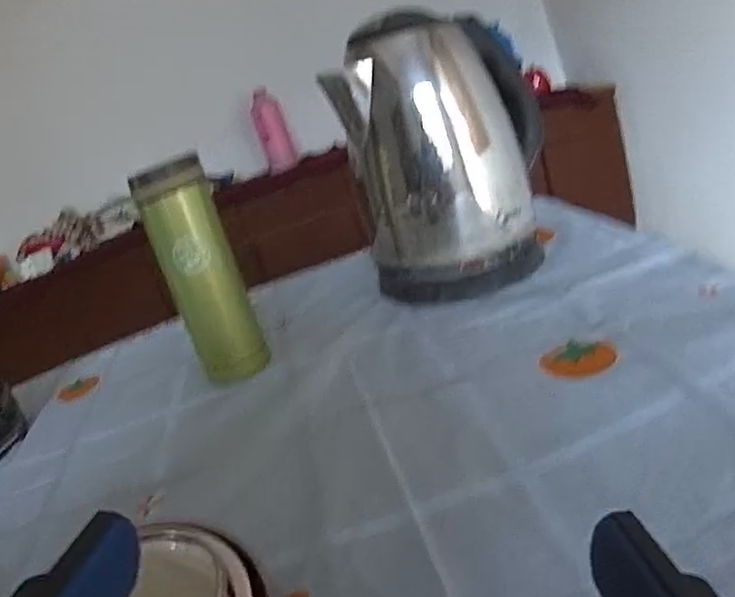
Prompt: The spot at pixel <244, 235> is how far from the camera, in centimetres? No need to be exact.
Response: 212

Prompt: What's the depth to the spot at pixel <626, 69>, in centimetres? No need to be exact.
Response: 197

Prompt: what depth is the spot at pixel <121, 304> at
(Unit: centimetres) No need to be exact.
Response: 211

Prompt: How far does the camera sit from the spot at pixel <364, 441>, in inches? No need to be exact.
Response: 12

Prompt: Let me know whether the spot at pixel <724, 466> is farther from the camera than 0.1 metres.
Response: yes

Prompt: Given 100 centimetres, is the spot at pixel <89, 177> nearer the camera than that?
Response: no

